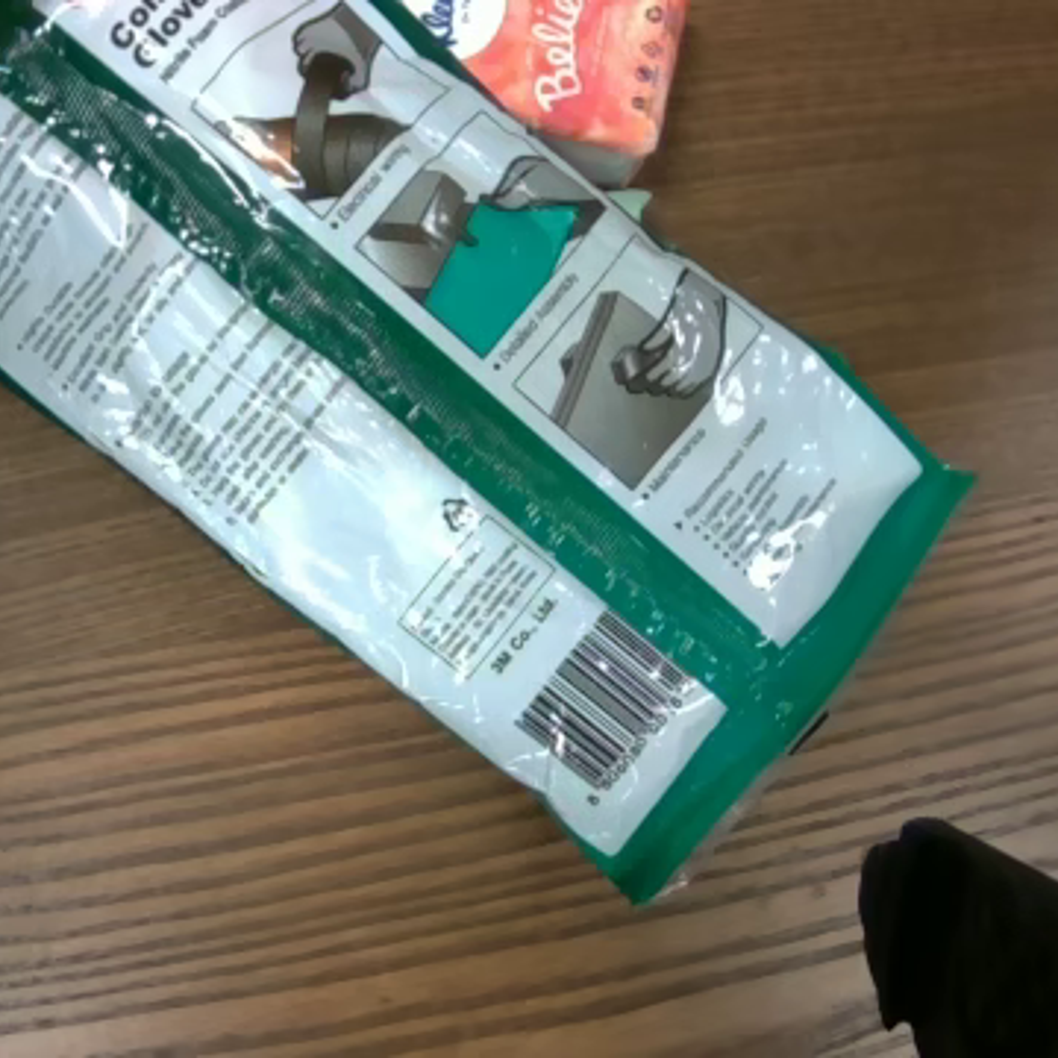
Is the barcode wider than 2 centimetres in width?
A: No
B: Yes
B: Yes
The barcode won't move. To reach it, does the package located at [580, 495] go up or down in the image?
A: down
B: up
A: down
